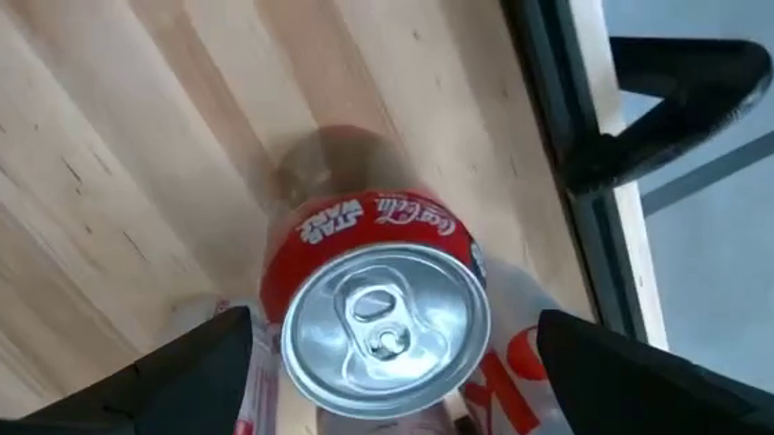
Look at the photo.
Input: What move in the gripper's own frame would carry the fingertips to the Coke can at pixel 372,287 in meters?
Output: Left: 0.008 metres / up: 0.002 metres / forward: 0.015 metres
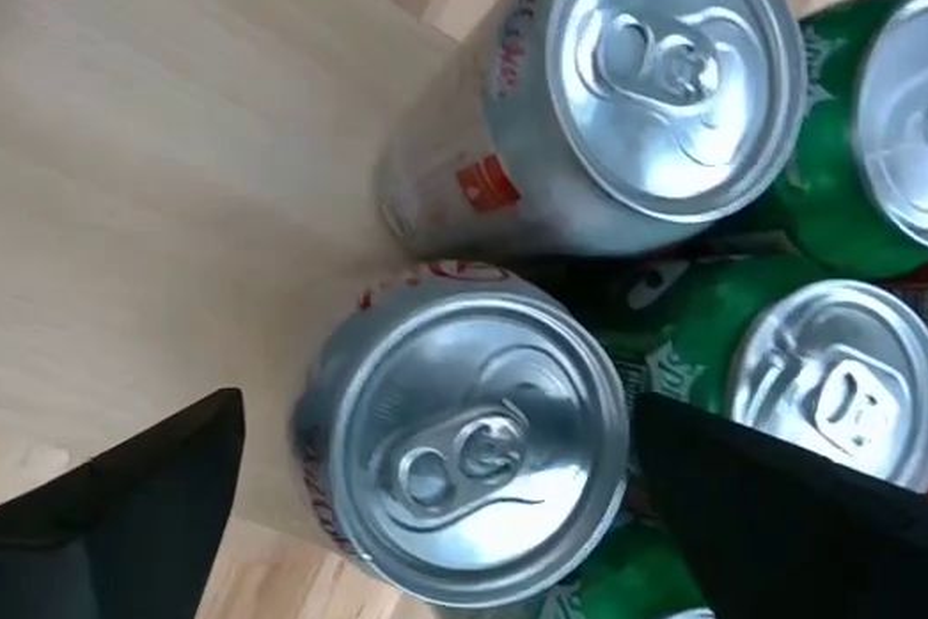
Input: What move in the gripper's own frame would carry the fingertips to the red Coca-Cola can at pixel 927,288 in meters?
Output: Right: 0.123 metres / up: 0.011 metres / forward: 0.041 metres
